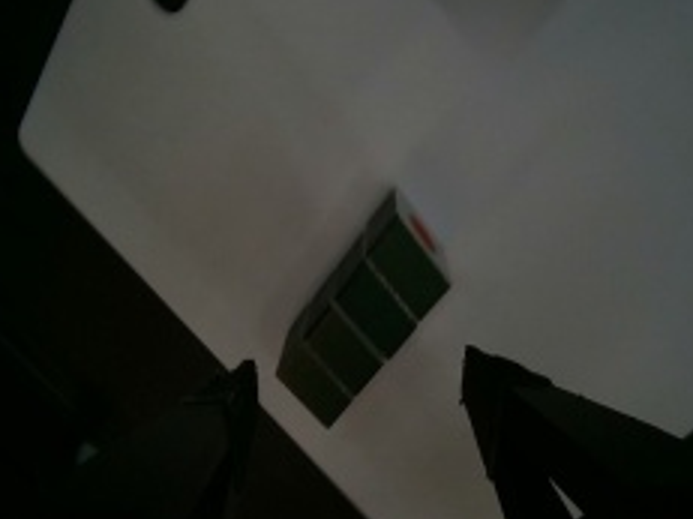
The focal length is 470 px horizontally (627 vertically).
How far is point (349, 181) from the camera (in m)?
0.234
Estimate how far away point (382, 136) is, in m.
0.225
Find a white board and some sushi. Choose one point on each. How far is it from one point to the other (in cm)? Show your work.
White board: pixel (514, 121), depth ≈ 21.7 cm
Sushi: pixel (361, 313), depth ≈ 22.5 cm
Difference across the image ≈ 9.7 cm
Depth difference = 22.5 − 21.7 = 0.8 cm
Distance = √(difference across the image² + depth difference²) = √(9.7² + 0.8²) = 9.7 cm
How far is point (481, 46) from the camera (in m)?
0.208
